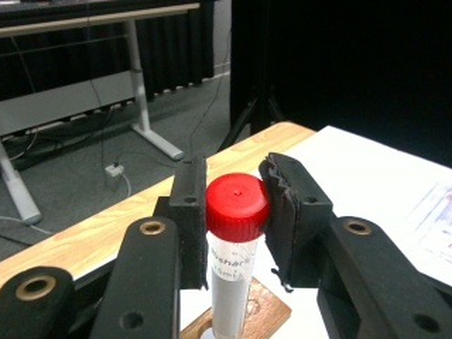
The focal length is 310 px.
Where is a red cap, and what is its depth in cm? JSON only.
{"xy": [238, 208], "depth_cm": 8.2}
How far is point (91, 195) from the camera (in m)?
1.408
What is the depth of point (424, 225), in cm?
36.0
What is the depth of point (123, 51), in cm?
199.1
